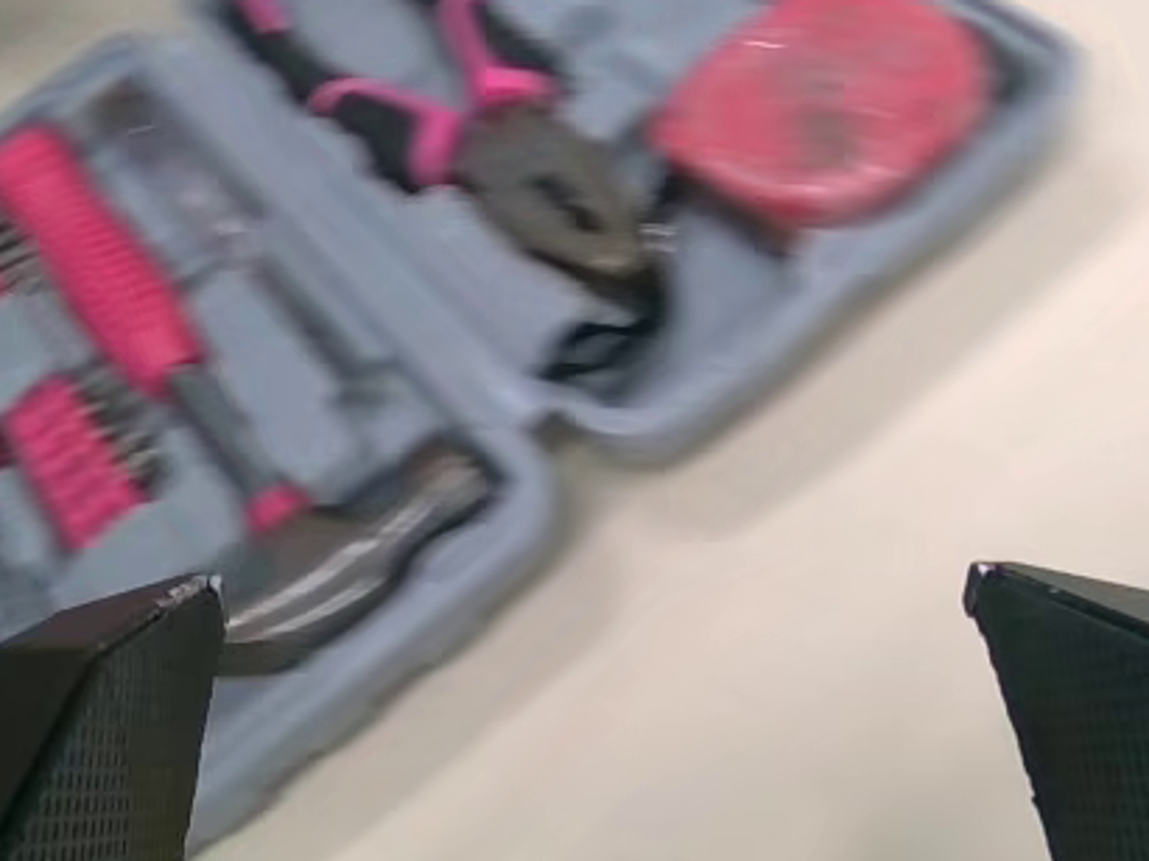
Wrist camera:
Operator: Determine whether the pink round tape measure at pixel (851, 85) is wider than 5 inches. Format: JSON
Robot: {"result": false}
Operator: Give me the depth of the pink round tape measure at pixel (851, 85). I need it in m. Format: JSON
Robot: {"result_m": 0.218}
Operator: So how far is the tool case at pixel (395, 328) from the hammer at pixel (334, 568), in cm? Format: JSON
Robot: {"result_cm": 5.2}
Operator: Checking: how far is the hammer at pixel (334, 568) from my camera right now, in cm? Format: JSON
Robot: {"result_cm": 20.7}
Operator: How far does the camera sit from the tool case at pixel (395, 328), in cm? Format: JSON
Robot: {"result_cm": 22.5}
